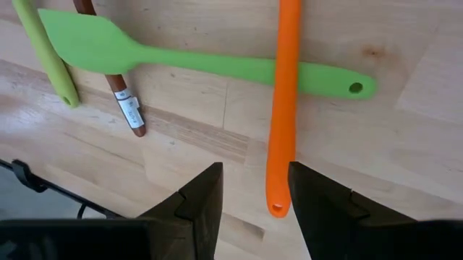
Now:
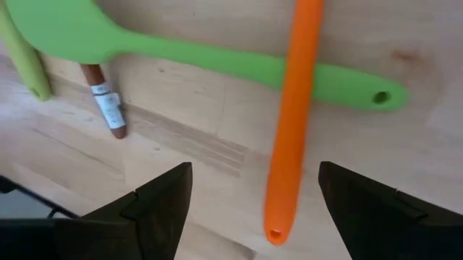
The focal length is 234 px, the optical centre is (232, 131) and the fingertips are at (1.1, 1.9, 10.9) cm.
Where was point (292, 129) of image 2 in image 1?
[283, 118]
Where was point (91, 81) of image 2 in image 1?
[114, 89]
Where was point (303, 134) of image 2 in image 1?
[292, 122]
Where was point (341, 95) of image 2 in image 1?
[322, 88]
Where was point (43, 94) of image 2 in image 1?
[73, 101]
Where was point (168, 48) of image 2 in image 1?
[178, 58]
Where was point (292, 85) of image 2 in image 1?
[281, 82]
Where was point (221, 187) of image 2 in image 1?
[230, 173]
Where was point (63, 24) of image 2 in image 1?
[92, 44]
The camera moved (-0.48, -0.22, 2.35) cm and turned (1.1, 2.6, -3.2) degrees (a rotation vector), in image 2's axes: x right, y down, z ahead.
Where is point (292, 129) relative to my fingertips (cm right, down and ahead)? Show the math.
In image 1: (283, 118)
Lens distortion: small
With the camera's turn undone = (283, 118) rotated by (-1.1, -2.6, 3.2) degrees = (272, 125)
Disparity in x = 272 − 292 = -20 px
Pixels from centre = 272 − 232 = 40 px
Depth = (focal length × move right − pixels from centre × move ahead) ÷ disparity = (234 × (-0.48) − 40 × 2.35) ÷ (-20) = (-112.32 − 94) ÷ (-20) = -206.32 ÷ (-20) = 10.3 cm
Right of the camera = (x − centre x) × depth ÷ focal length = (292 − 232) × 10.3 ÷ 234 = 2.6 cm
Down from the camera = (y − centre y) × depth ÷ focal length = (129 − 131) × 10.3 ÷ 234 = -0.1 cm
Offset = (right, down, depth) − fingertips = (2.6, -0.1, 10.3) − (1.1, 1.9, 10.9) = (1.5, -2.0, -0.6) cm
Is that point where the fingertips would close? no
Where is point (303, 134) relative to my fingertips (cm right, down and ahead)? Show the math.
In image 1: (292, 122)
Lens distortion: small
With the camera's turn undone = (292, 122) rotated by (-1.1, -2.6, 3.2) degrees = (281, 130)
Disparity in x = 281 − 303 = -22 px
Pixels from centre = 281 − 232 = 49 px
Depth = (focal length × move right − pixels from centre × move ahead) ÷ disparity = (234 × (-0.48) − 49 × 2.35) ÷ (-22) = (-112.32 − 115.15) ÷ (-22) = -227.47 ÷ (-22) = 10.3 cm
Right of the camera = (x − centre x) × depth ÷ focal length = (303 − 232) × 10.3 ÷ 234 = 3.1 cm
Down from the camera = (y − centre y) × depth ÷ focal length = (134 − 131) × 10.3 ÷ 234 = 0.1 cm
Offset = (right, down, depth) − fingertips = (3.1, 0.1, 10.3) − (1.1, 1.9, 10.9) = (2.0, -1.8, -0.6) cm
Is that point where the fingertips would close? no
